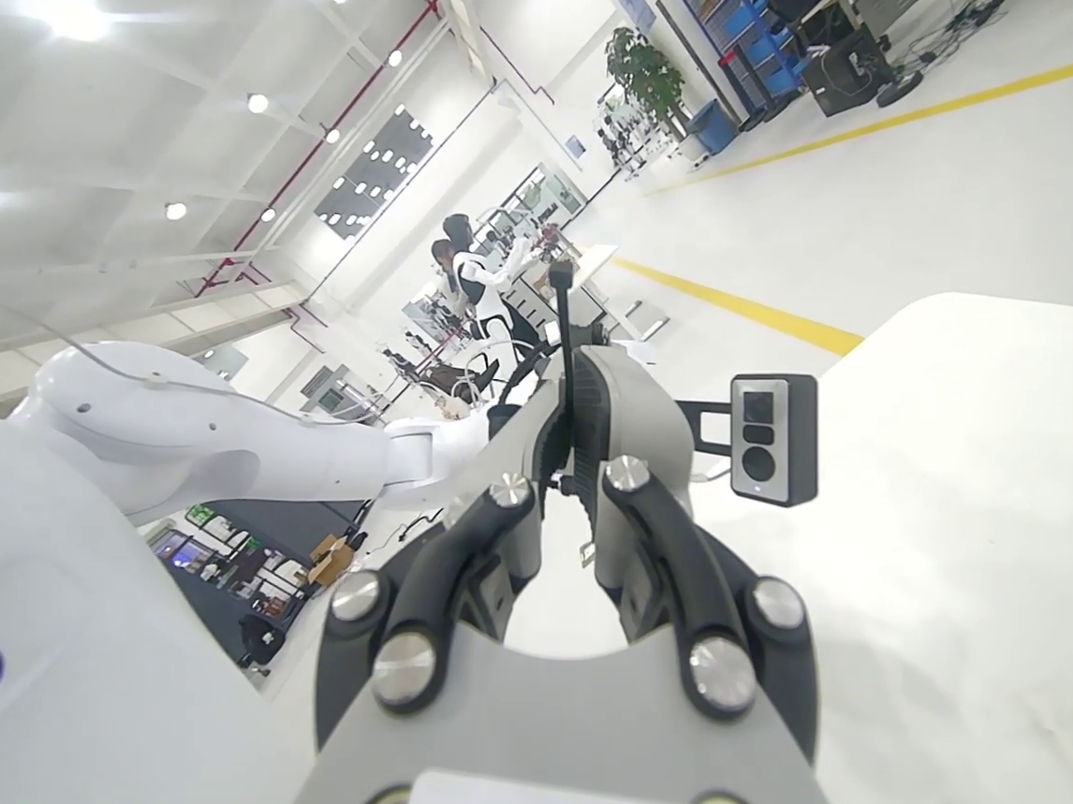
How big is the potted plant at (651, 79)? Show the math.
True size ≈ 118.0 cm
Edge pixels: (610, 38), (686, 114)
Apparent size = √((686 − 610)² + (114 − 38)²) = 107 px
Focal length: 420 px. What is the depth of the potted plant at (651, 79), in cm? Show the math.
Distance = focal length × true size / apparent size = 420 × 118.0 / 107 = 463.2 cm
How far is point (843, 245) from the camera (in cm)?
202.6
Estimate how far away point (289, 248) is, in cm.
635.3
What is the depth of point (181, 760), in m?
0.18
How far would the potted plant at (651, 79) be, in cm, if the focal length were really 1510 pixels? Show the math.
Distance = focal length × true size / apparent size = 1510 × 118.0 / 107 = 1665.2 cm
